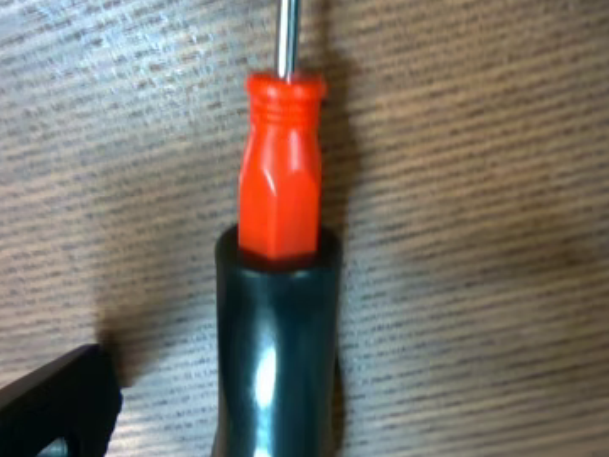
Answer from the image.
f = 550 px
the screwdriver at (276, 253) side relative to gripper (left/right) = left
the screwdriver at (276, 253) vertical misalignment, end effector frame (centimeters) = up by 3
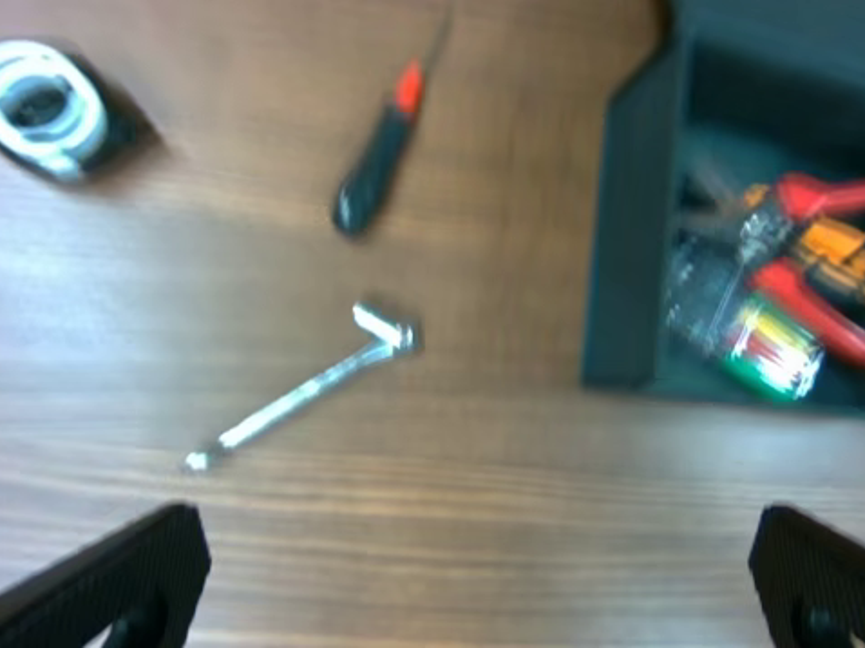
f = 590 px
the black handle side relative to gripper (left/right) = left
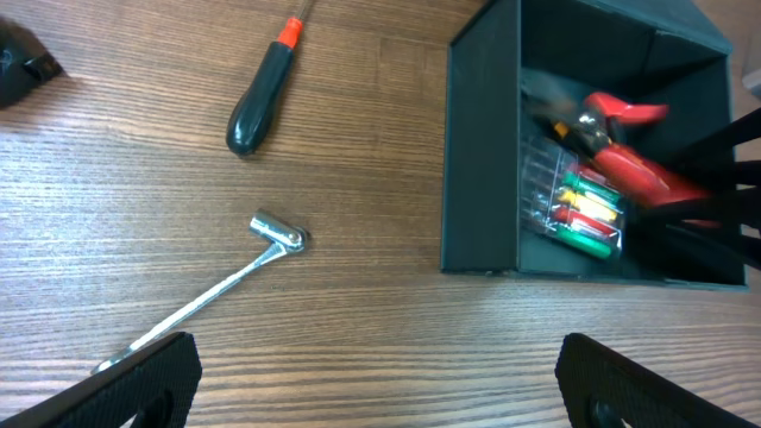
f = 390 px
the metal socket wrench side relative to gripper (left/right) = left
